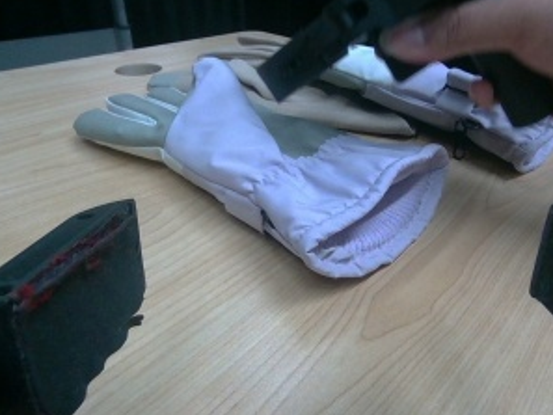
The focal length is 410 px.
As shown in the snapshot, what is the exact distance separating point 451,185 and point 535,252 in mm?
69

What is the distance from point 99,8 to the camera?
83.5cm

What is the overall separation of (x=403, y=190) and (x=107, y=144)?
0.20 meters

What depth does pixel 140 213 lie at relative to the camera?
0.746ft

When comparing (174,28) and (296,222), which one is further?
(174,28)

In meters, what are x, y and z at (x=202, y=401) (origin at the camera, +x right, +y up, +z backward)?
(-0.025, -0.065, -0.137)

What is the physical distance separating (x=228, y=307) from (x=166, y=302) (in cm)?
2.6

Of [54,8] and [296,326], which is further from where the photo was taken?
[54,8]

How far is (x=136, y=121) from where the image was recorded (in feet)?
0.89

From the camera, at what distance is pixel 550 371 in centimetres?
14.4

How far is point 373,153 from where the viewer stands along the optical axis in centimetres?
21.8

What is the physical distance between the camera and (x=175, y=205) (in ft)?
0.77

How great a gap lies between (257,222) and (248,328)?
0.189 feet

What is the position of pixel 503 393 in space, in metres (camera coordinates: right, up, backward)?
(0.080, -0.066, -0.137)

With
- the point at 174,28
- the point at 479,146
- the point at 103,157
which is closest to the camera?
the point at 103,157

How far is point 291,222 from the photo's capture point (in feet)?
0.58

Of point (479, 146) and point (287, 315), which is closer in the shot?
point (287, 315)

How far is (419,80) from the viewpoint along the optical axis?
300 millimetres

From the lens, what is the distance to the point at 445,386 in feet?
0.46

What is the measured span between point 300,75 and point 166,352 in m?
0.15

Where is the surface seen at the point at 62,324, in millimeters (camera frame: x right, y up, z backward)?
(-33, -18, -65)

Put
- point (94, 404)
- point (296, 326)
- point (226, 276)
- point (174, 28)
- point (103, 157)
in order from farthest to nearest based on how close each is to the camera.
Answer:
point (174, 28)
point (103, 157)
point (226, 276)
point (296, 326)
point (94, 404)

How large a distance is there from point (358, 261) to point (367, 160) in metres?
0.06
